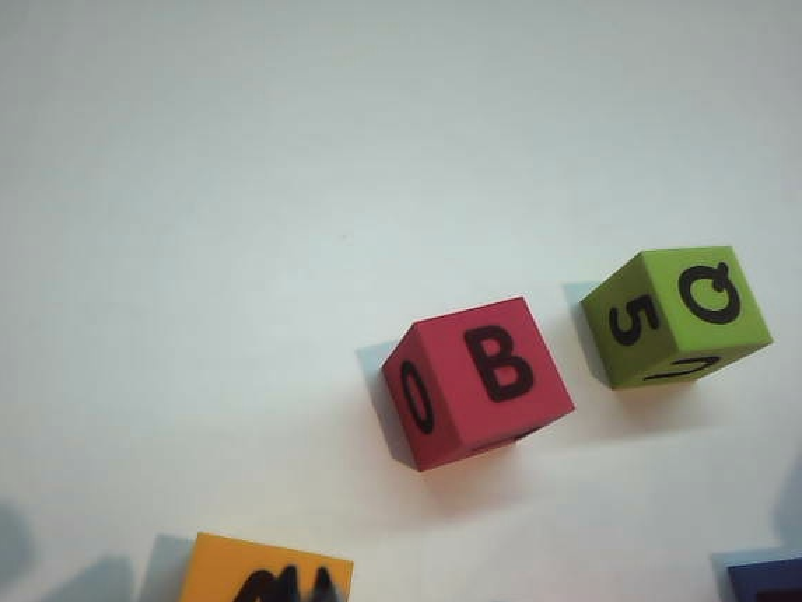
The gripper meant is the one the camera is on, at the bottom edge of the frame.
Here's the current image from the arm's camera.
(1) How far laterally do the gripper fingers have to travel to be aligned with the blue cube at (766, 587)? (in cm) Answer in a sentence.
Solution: To be in line with the blue cube at (766, 587), the fingertips should slide 18 cm to the right.
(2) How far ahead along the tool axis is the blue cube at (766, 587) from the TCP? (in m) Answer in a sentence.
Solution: Along the gripper's pointing direction, the blue cube at (766, 587) lies ahead of the fingertips by 0.12 m.
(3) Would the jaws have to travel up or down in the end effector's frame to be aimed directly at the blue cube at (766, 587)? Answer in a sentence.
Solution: In the gripper's frame, the vertical direction toward the blue cube at (766, 587) is down.
